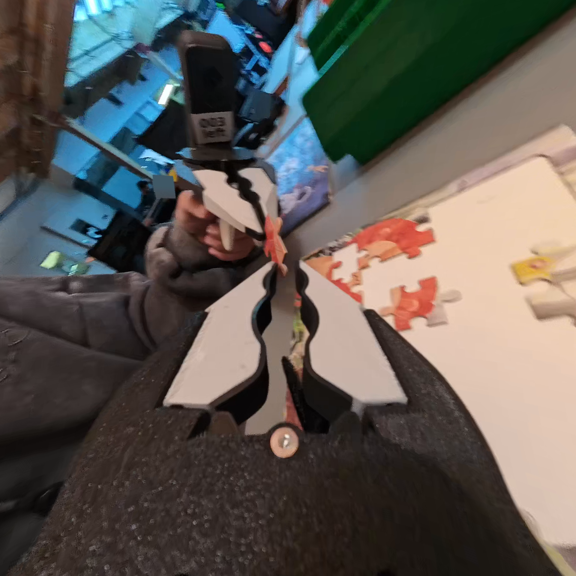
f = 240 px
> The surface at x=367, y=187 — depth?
10.1 inches
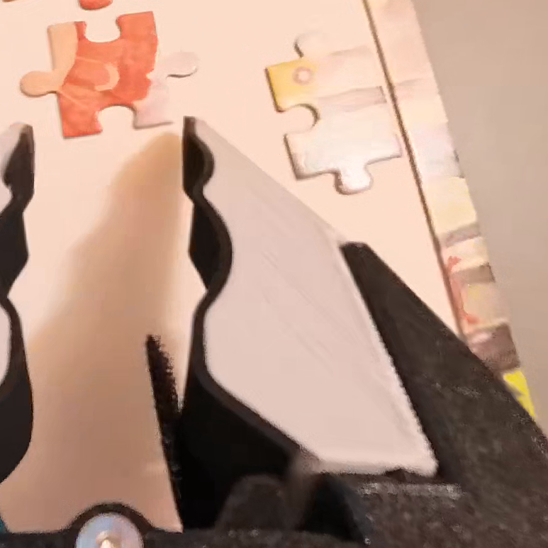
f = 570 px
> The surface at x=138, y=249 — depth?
6.0 inches
